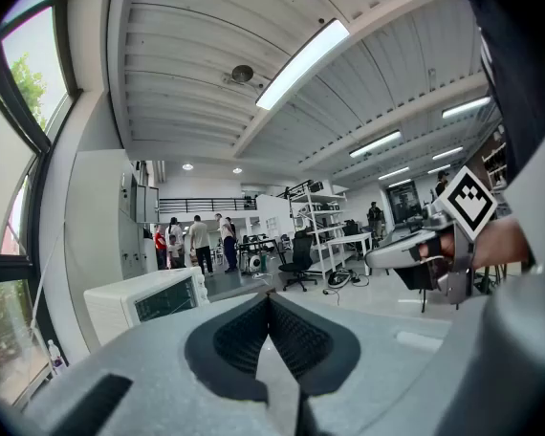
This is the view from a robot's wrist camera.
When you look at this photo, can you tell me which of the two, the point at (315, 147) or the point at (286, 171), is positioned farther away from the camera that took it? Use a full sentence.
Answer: Of the point at (315, 147) and the point at (286, 171), the more distant from the viewpoint is the point at (286, 171).
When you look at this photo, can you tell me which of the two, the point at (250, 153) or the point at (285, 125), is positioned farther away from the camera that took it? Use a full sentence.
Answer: Of the point at (250, 153) and the point at (285, 125), the more distant from the viewpoint is the point at (250, 153).
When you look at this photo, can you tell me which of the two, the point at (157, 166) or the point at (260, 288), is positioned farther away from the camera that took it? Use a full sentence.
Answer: Of the point at (157, 166) and the point at (260, 288), the more distant from the viewpoint is the point at (157, 166).
